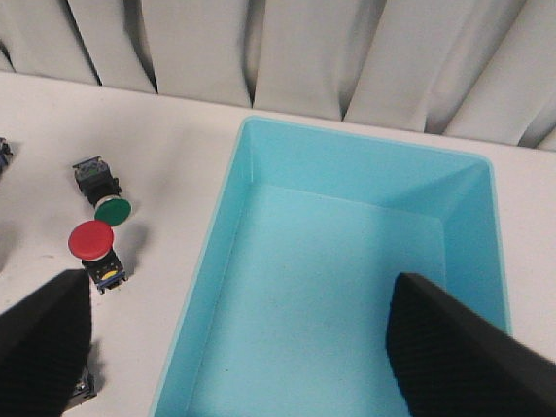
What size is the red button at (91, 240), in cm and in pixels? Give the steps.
Actual span ≈ 3.8 cm
Edge pixels: (68, 240), (113, 240)
Span in the image = 113 - 68 = 45 px
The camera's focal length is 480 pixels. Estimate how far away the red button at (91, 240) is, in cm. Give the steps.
Distance from the camera = focal length × actual span / span in the image = 480 × 3.8 / 45 = 40.5 cm
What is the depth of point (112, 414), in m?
0.409
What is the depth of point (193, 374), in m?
0.416
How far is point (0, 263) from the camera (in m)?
0.487
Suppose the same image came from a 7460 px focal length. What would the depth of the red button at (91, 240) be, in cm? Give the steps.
Distance from the camera = focal length × actual span / span in the image = 7460 × 3.8 / 45 = 630.0 cm
